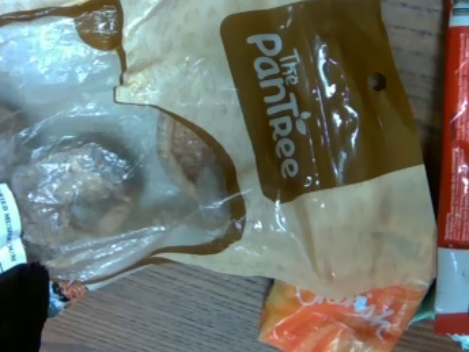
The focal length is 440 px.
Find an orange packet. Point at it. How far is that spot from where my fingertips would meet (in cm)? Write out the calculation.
Where the fingertips would meet: at (261, 289), depth ≈ 9.5 cm
Orange packet: at (340, 333), depth ≈ 18.0 cm
Ahead = object depth − fingertip depth = 18.0 − 9.5 = 8.5 cm
Right of the fingertips ≈ 3.2 cm
Down from the fingertips ≈ 5.0 cm
Distance = √(ahead² + right² + down²) = √(8.5² + 3.2² + 5.0²) = 10.4 cm
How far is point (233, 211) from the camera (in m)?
0.17
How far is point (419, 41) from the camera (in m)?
0.17
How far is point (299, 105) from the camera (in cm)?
16.0
